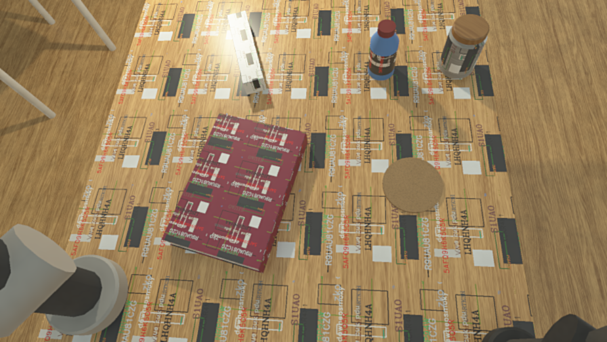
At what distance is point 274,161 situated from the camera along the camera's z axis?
2.125 feet

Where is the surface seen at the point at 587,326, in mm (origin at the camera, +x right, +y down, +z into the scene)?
(256, 141, 346)

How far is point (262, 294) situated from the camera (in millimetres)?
593

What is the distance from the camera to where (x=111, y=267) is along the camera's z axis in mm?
597

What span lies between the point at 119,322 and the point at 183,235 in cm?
16.4

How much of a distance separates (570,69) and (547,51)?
0.351 ft

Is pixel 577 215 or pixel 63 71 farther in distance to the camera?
pixel 63 71

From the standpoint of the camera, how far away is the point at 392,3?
82.0 cm

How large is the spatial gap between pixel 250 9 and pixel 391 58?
357 mm

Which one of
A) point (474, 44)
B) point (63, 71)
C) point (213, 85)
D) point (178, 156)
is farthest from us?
point (63, 71)

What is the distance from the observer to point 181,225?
615mm

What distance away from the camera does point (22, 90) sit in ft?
4.53

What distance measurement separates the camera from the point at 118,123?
754 millimetres

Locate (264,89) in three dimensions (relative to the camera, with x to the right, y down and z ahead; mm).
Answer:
(-76, -160, 752)

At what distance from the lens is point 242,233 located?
600 millimetres

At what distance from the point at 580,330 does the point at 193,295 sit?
0.50 meters

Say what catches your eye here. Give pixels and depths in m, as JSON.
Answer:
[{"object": "book", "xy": [238, 192], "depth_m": 0.630}, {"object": "jar", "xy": [463, 45], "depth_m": 0.648}, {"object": "box", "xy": [246, 53], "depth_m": 0.752}, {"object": "coaster", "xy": [412, 185], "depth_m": 0.640}]

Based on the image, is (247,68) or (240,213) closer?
(240,213)
